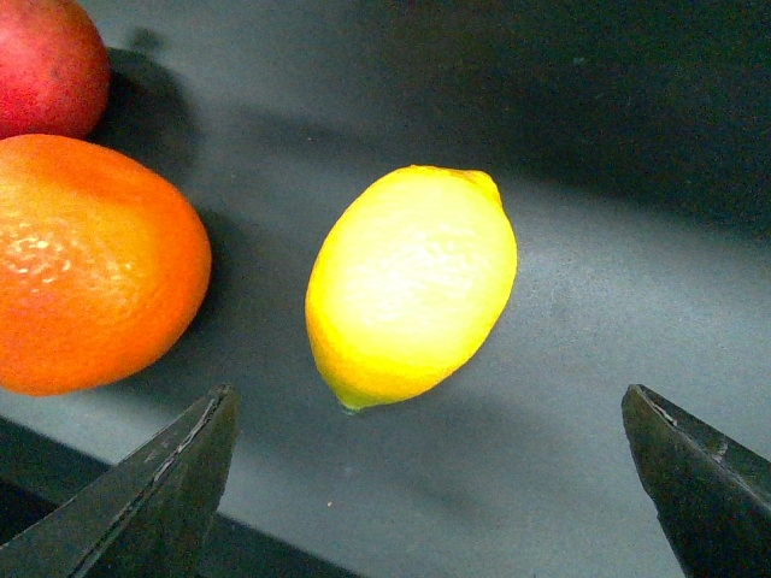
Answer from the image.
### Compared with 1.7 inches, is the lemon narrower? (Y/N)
N

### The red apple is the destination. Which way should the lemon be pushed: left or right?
left

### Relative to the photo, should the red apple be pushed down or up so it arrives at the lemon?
down

